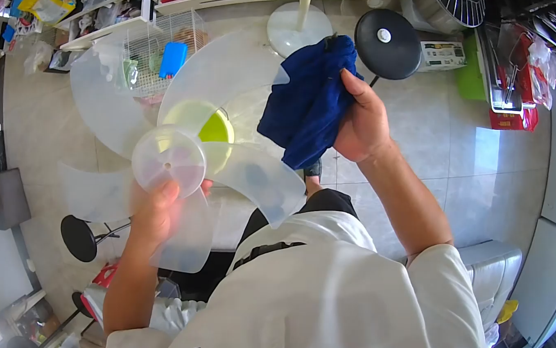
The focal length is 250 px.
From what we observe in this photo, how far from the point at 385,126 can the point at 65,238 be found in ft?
5.253

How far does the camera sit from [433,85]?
1330 millimetres

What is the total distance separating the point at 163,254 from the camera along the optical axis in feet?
1.089

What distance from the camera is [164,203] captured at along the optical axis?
0.266 metres

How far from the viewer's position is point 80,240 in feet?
3.386

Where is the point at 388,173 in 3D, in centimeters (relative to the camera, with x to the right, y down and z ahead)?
(15.8, 0.1, 33.4)

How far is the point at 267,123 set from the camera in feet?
1.205

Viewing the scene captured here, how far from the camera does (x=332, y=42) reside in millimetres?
280

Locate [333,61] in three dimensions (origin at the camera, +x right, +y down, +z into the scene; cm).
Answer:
(6.9, -13.3, 27.6)

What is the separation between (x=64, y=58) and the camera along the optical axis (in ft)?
3.122

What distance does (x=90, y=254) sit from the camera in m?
1.054

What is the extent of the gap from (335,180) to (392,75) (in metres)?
0.687

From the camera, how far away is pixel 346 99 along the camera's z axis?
0.964ft

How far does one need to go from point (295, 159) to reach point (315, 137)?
5.5 cm

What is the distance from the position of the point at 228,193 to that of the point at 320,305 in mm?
1308

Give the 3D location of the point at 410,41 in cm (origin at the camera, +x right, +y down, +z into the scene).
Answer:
(58.6, -54.7, 86.3)

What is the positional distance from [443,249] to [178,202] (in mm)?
400
